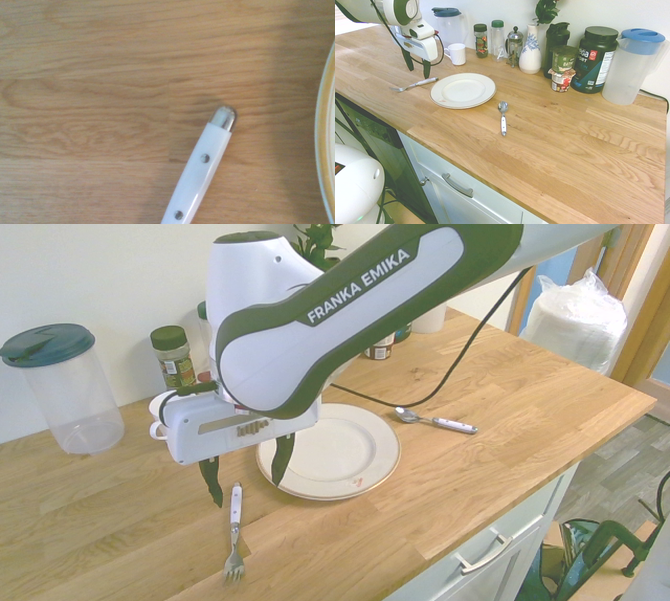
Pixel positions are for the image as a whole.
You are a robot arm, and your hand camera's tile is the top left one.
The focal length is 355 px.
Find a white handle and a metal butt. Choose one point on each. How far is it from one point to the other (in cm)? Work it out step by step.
White handle: at (194, 184), depth ≈ 19.1 cm
Metal butt: at (225, 117), depth ≈ 19.3 cm
Offset across the image ≈ 3.9 cm
Depth offset = 19.3 - 19.1 = 0.2 cm
Straight-line distance = √(offset across the image² + depth offset²) = √(3.9² + 0.2²) = 3.9 cm
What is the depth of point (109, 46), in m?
0.216
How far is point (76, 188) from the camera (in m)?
0.213
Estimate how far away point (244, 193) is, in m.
0.200
